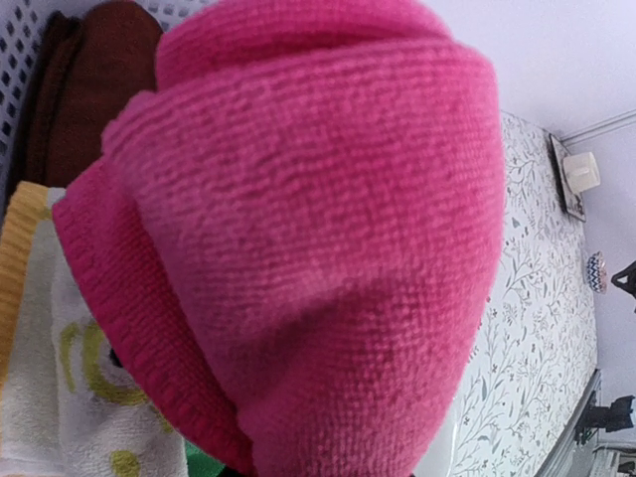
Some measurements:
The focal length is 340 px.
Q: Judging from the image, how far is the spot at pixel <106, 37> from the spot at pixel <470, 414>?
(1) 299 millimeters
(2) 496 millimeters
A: (2)
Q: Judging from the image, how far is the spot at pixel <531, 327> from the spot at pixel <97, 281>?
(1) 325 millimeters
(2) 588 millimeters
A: (2)
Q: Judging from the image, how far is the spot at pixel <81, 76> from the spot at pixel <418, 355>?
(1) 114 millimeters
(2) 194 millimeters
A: (2)
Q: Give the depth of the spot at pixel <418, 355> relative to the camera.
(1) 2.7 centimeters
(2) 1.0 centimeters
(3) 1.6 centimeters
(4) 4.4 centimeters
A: (4)
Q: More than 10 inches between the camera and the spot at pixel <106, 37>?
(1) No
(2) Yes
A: (1)
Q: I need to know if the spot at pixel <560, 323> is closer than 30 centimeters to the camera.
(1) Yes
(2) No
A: (2)
